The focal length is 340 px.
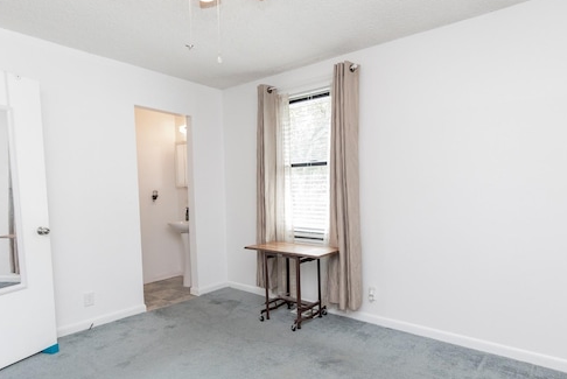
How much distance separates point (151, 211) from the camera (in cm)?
502

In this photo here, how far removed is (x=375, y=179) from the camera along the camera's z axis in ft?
10.4

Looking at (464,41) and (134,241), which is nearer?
(464,41)

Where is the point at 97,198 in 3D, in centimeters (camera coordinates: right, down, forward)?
(-180, 10, 342)

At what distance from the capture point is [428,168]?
2850 mm

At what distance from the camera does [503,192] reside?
248 centimetres

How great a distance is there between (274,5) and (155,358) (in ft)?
9.14

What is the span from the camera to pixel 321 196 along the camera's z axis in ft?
11.8

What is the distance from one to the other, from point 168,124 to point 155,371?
12.2 feet

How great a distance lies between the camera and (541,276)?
2297 millimetres

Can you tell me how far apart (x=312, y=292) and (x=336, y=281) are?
51 cm

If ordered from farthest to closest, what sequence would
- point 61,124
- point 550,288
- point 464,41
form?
1. point 61,124
2. point 464,41
3. point 550,288

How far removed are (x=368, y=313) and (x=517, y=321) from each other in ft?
4.11

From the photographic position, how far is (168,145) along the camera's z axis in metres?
5.27

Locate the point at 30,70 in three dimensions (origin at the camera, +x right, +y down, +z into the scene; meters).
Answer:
(-2.12, -0.99, 3.07)

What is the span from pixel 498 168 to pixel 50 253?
3.69 meters

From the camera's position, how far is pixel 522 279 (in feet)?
7.81

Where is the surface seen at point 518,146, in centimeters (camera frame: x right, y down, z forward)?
(172, -31, 242)

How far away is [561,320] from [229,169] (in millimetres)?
3708

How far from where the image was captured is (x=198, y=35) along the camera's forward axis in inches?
117

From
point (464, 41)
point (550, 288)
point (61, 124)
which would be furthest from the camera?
point (61, 124)

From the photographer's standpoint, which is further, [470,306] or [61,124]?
[61,124]

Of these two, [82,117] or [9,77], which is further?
[82,117]
